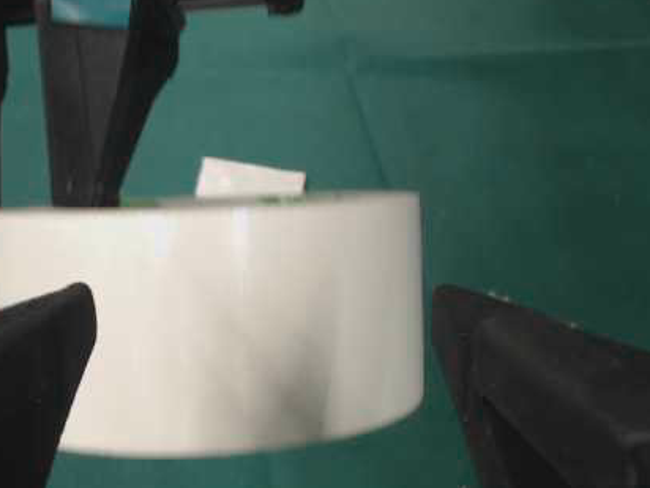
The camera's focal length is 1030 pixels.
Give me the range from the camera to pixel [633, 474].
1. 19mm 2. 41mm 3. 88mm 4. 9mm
3
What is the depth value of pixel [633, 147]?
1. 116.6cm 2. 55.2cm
2
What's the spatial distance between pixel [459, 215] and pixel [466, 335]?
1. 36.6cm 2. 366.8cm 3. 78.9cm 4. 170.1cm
1
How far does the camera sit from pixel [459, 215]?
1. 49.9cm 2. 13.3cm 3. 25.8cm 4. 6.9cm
1
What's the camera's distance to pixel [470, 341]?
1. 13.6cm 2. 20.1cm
1
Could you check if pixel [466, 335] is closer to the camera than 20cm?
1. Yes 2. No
1
